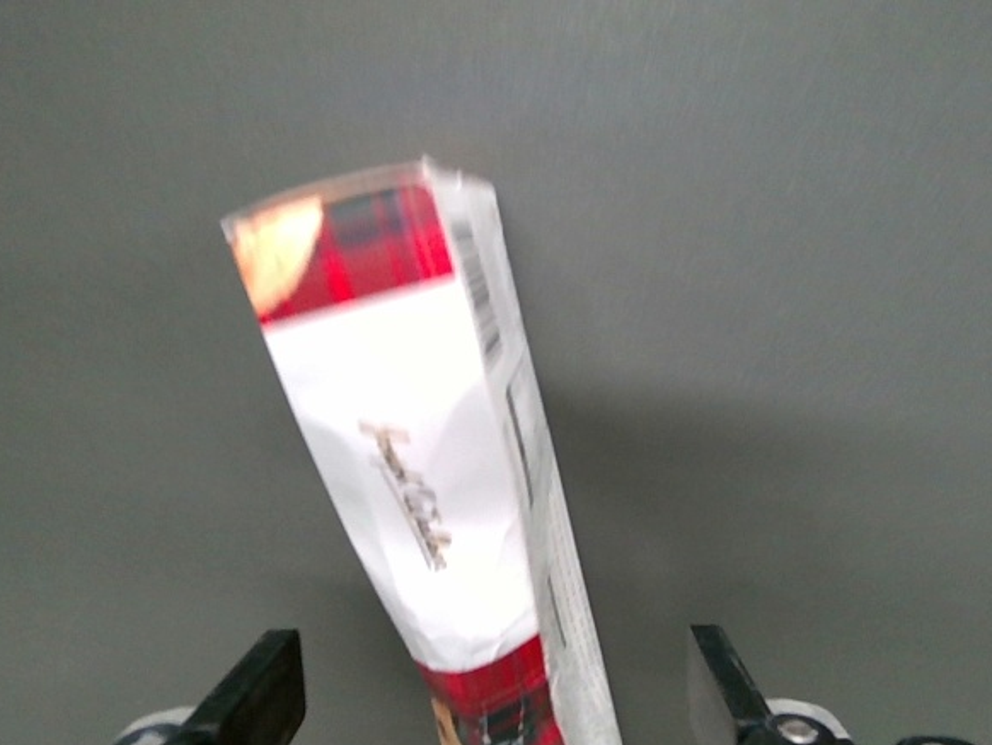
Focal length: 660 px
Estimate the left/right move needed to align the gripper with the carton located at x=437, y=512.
Approximately 0.8cm to the left.
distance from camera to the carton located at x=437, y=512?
I'd estimate 13.4cm.
